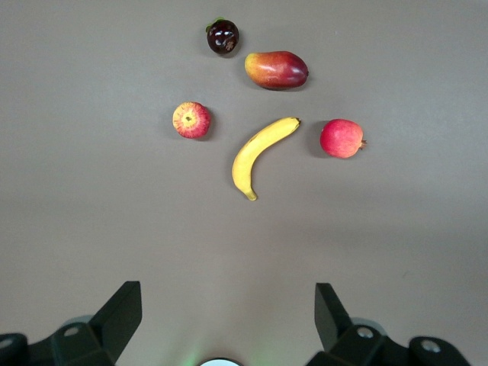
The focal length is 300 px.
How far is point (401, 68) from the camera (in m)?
0.58
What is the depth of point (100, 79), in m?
0.61
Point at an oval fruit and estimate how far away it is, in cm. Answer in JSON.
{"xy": [277, 69], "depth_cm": 54.4}
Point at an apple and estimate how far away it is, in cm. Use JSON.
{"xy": [192, 117], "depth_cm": 55.5}
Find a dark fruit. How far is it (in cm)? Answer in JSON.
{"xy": [223, 32], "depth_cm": 54.2}
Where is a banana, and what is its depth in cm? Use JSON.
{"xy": [285, 126], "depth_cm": 57.8}
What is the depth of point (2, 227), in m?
0.68
